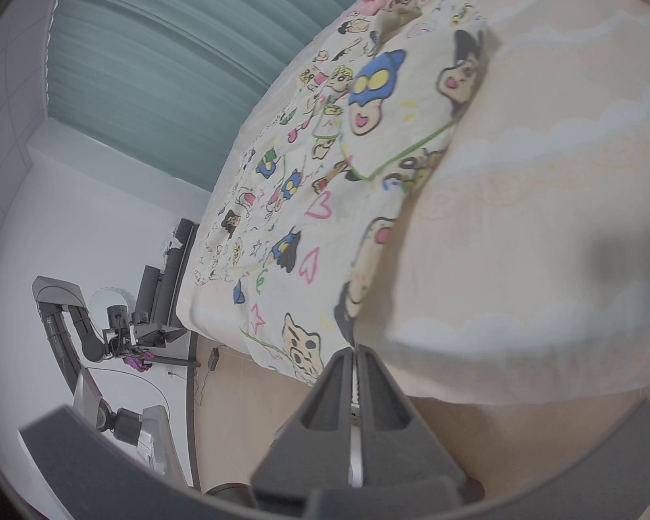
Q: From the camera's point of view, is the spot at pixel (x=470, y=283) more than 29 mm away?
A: Yep
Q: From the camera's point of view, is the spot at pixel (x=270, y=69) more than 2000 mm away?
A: Nope
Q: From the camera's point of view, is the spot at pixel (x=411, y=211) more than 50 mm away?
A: Yep
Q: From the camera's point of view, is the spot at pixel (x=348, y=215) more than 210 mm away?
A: Nope
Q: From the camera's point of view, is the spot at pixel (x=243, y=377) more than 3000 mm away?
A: Nope
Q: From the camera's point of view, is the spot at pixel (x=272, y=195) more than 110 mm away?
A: Yep
